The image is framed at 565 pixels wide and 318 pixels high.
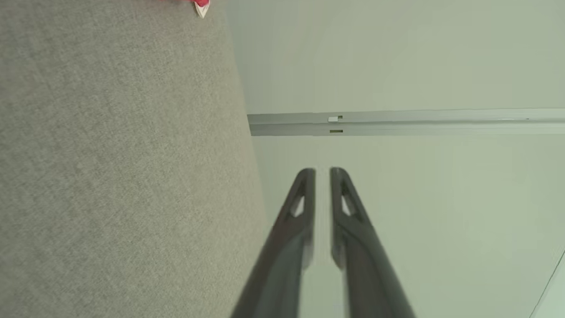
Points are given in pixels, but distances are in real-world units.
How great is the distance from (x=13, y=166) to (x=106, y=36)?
0.279 feet

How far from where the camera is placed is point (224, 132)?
336 millimetres

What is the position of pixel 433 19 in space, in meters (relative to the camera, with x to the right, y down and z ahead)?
(0.294, -0.271, 0.565)

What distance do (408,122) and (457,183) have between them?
22.4 cm

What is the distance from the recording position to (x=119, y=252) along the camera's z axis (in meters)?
0.19

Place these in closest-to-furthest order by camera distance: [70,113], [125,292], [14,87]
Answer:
[14,87], [70,113], [125,292]

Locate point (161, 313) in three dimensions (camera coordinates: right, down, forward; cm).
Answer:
(-8.6, 11.1, 22.3)

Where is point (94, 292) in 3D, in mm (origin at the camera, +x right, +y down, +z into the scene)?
(-100, 72, 169)

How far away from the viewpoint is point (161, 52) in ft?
0.74

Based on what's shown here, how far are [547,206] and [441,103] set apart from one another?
42.2 centimetres

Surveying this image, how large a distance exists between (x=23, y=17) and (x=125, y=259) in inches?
5.25

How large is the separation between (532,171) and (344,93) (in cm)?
50.5

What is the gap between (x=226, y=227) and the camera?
33.2 centimetres

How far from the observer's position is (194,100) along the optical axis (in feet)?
0.89

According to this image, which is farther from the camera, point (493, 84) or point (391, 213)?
point (391, 213)

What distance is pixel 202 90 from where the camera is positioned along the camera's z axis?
0.29 metres

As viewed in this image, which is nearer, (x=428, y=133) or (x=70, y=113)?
(x=70, y=113)

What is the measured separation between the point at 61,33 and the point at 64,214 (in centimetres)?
8.6

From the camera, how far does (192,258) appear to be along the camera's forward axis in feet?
0.86

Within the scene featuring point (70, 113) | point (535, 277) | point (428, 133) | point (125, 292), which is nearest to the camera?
point (70, 113)

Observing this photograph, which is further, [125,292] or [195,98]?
[195,98]

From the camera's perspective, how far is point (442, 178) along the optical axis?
755 mm

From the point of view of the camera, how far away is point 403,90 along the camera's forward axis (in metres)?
0.66
